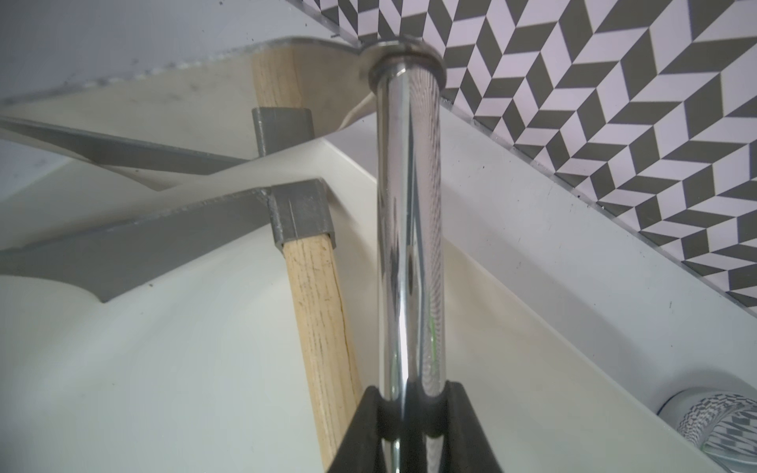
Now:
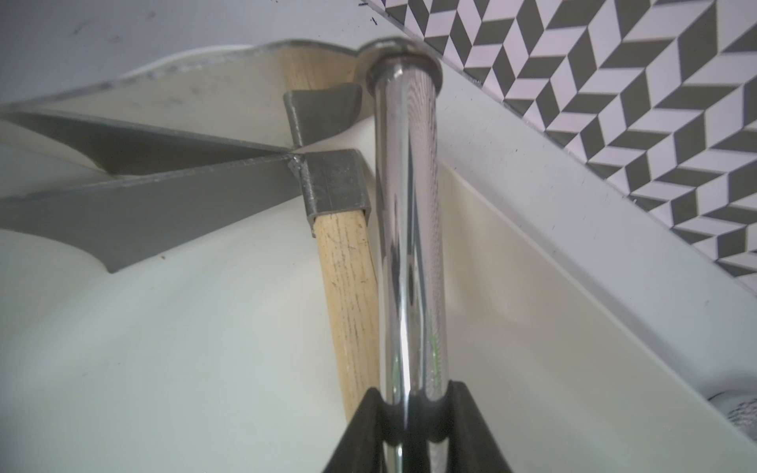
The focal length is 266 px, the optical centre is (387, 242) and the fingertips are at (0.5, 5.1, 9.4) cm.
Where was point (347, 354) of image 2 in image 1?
[313, 366]
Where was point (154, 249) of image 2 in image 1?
[142, 279]
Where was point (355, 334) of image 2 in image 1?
[320, 347]
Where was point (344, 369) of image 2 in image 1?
[311, 380]
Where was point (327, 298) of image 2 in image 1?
[296, 316]
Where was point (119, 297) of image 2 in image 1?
[110, 324]
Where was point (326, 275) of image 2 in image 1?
[294, 295]
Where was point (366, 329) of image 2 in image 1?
[330, 342]
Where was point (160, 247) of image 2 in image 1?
[147, 277]
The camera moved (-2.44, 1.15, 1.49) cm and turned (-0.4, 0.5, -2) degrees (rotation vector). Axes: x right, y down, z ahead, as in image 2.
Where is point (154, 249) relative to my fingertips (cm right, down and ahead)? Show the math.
In image 1: (142, 279)
Lens distortion: small, but non-square pixels can throw off triangulation
Depth ~ 13.9 cm
Right of the camera = (x - centre x) * depth / focal length = (154 - 387) * 13.9 / 266 = -12.2 cm
Down from the camera = (y - centre y) * depth / focal length = (249 - 242) * 13.9 / 266 = 0.4 cm
Offset = (right, down, depth) - fingertips = (-12.2, 0.4, 13.9) - (0.5, 5.1, 9.4) = (-12.7, -4.7, 4.5) cm
Between the fingers? no
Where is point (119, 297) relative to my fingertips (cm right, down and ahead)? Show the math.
In image 1: (110, 324)
Lens distortion: small, but non-square pixels can throw off triangulation
Depth ~ 13.7 cm
Right of the camera ~ -14.0 cm
Down from the camera ~ 2.6 cm
Offset = (right, down, depth) - fingertips = (-14.0, 2.6, 13.7) - (0.5, 5.1, 9.4) = (-14.5, -2.5, 4.3) cm
Between the fingers? no
